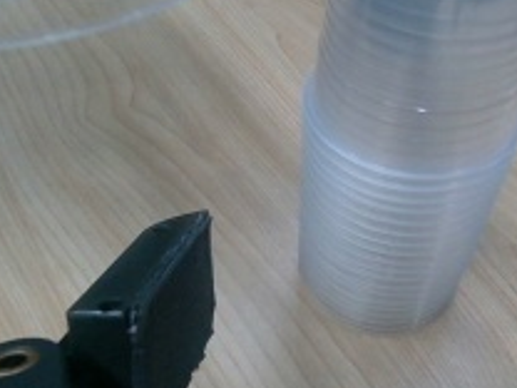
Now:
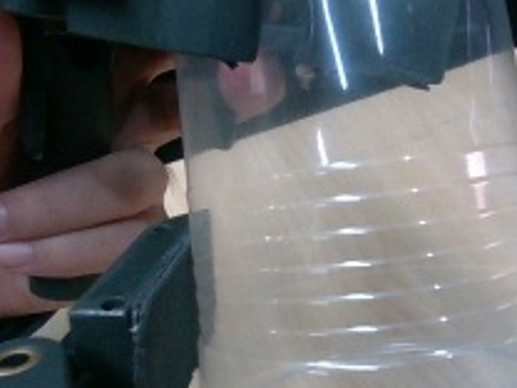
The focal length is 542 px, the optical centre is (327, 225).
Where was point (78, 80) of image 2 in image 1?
out of view
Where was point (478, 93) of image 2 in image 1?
out of view
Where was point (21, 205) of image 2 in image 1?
out of view
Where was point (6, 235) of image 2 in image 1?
out of view
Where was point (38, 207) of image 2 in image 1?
out of view
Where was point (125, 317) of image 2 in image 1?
on the gripper
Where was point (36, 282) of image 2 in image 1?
out of view
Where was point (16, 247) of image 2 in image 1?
out of view
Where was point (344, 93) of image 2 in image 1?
out of view
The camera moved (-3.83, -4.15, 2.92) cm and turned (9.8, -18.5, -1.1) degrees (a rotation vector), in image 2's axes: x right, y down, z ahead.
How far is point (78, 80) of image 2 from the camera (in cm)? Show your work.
In image 1: out of view, so can't triangulate
Depth ≈ 14.2 cm
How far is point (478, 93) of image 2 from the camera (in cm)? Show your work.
In image 1: out of view, so can't triangulate
Depth ≈ 8.1 cm
